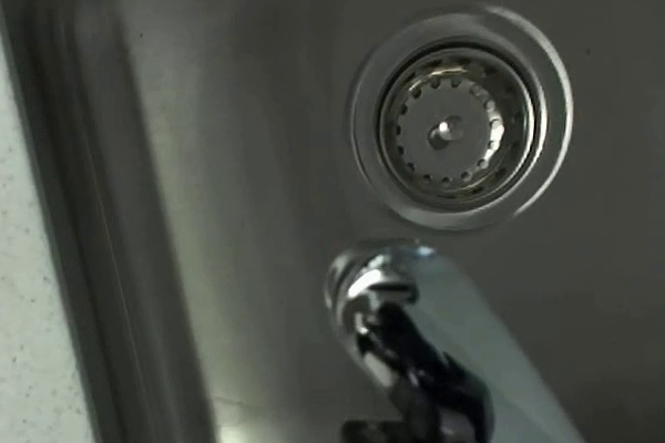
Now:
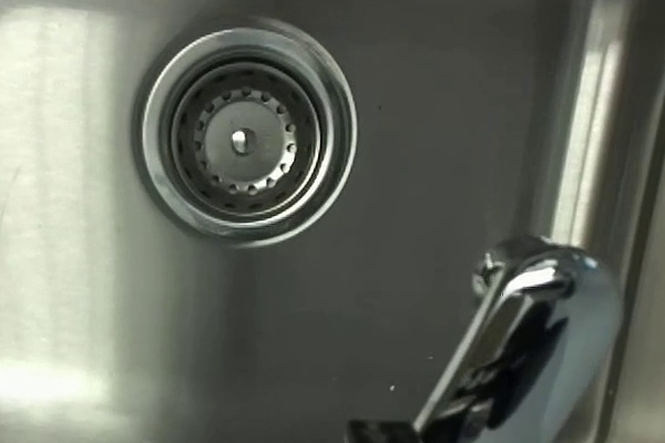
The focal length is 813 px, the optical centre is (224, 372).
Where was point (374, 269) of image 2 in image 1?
[622, 215]
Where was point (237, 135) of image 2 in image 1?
[442, 125]
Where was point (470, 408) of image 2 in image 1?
moved
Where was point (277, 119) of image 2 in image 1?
[476, 98]
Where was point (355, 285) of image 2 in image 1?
[606, 236]
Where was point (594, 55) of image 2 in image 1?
out of view
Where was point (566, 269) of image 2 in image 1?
moved
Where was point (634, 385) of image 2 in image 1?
out of view
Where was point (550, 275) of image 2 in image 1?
moved
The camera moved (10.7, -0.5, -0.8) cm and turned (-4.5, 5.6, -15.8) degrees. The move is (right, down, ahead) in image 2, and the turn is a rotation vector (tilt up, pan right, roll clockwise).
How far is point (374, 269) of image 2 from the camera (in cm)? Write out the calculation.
Match in image 1: (622, 215)
Lens distortion: small
Without the rotation = (622, 215) rotated by (4.5, -5.6, 15.8) degrees = (568, 258)
Parallax in x = 568 − 374 = 194 px
Pixels from centre = 568 − 224 = 344 px
Depth = (focal length × move right − pixels from centre × move ahead) ÷ parallax = (813 × 10.7 − 344 × (-0.8)) ÷ 194 = (8699.1 − (-275.2)) ÷ 194 = 8974.3 ÷ 194 = 46.3 cm
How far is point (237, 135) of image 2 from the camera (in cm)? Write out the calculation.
Match in image 1: (442, 125)
Lens distortion: small
Without the rotation = (442, 125) rotated by (4.5, -5.6, 15.8) degrees = (431, 120)
Parallax in x = 431 − 237 = 194 px
Pixels from centre = 431 − 224 = 207 px
Depth = (focal length × move right − pixels from centre × move ahead) ÷ parallax = (813 × 10.7 − 207 × (-0.8)) ÷ 194 = (8699.1 − (-165.6)) ÷ 194 = 8864.7 ÷ 194 = 45.7 cm
